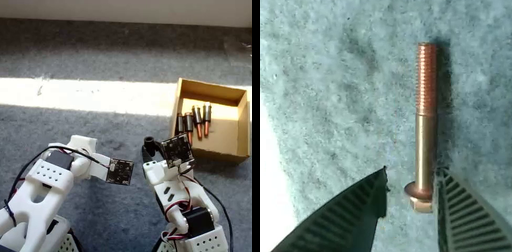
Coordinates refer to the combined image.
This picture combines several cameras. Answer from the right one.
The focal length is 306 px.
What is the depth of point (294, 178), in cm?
19.9
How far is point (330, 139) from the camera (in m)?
0.17
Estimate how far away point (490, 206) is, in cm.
10.4
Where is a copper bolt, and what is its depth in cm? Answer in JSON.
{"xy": [424, 121], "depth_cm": 13.3}
